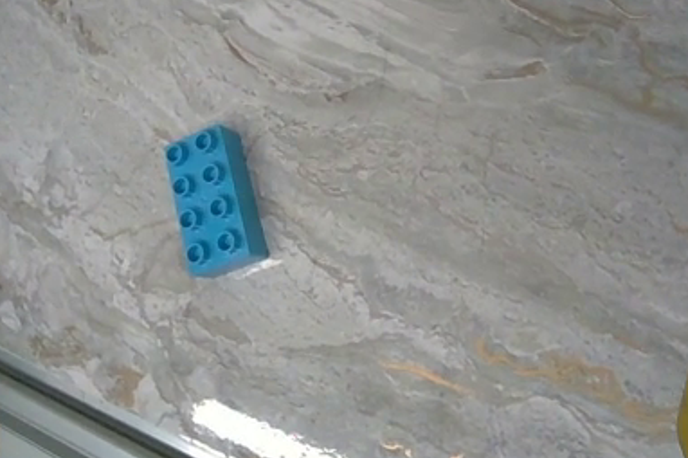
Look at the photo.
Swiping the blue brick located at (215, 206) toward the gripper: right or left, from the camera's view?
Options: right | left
right
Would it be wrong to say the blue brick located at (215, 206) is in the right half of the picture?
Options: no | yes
yes
